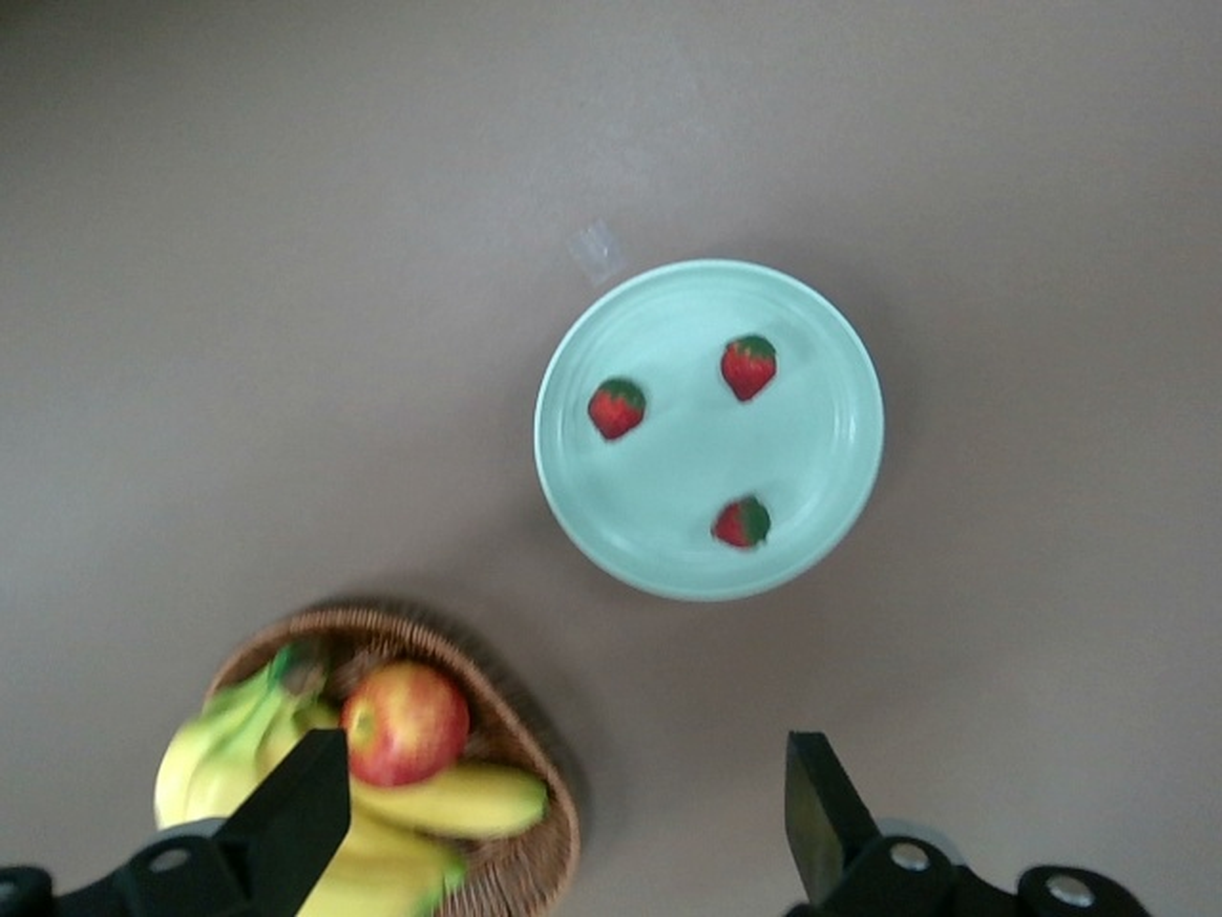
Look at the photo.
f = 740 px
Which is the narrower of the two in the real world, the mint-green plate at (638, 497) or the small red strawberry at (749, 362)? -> small red strawberry
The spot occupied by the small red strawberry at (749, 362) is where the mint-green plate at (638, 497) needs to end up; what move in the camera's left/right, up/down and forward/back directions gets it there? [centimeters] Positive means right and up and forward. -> +5.9, +7.6, -4.8
